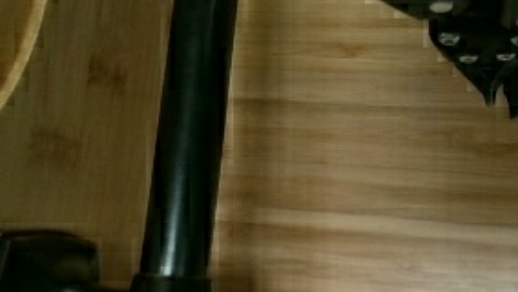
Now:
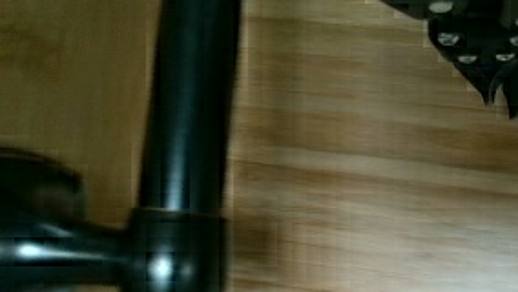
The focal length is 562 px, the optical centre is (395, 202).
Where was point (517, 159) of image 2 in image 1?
[462, 212]
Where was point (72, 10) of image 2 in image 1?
[84, 111]
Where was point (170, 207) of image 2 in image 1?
[165, 273]
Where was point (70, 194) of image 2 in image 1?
[85, 263]
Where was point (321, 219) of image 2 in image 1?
[299, 270]
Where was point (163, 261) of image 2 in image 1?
out of view
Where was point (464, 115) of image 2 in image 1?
[416, 176]
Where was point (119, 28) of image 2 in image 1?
[123, 119]
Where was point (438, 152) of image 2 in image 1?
[396, 208]
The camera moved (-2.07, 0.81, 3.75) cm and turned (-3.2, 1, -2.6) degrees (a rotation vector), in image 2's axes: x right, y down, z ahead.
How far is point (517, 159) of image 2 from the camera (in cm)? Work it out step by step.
In image 1: (462, 212)
Lens distortion: small
Without the rotation = (462, 212) rotated by (3.2, -1, 2.6) degrees = (452, 183)
Parallax in x = 452 - 517 = -65 px
Pixels from centre = 452 - 395 = 57 px
Depth = (focal length * move right - pixels from centre * move ahead) / parallax = (562 * (-2.07) - 57 * 3.75) / (-65) = (-1163.34 - 213.75) / (-65) = -1377.09 / (-65) = 21.2 cm
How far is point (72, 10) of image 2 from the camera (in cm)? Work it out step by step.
In image 1: (84, 111)
Lens distortion: small
Without the rotation = (84, 111) rotated by (3.2, -1, 2.6) degrees = (73, 63)
Parallax in y = 63 - 10 = 53 px
Pixels from centre = 63 - 202 = -139 px
Depth = (focal length * move down - pixels from centre * move ahead) / parallax = (562 * 0.81 - (-139) * 3.75) / 53 = (455.22 - (-521.25)) / 53 = 976.47 / 53 = 18.4 cm
